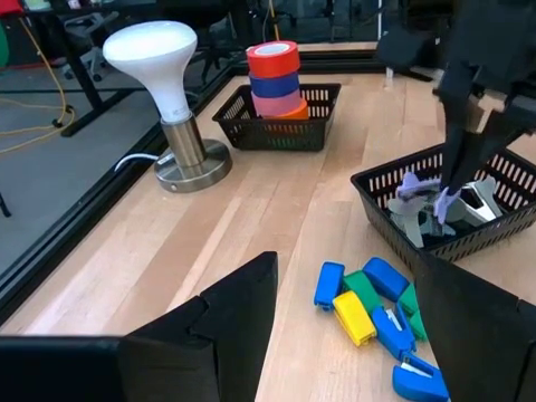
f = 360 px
Q: Is the tape at (271, 56)'s width under 100 millimetres?
A: yes
Q: Estimate the camera's range to the black basket at (255, 133).
A: about 484 millimetres
Q: From the black basket at (255, 133), how far is the tape at (271, 56)?
A: about 102 millimetres
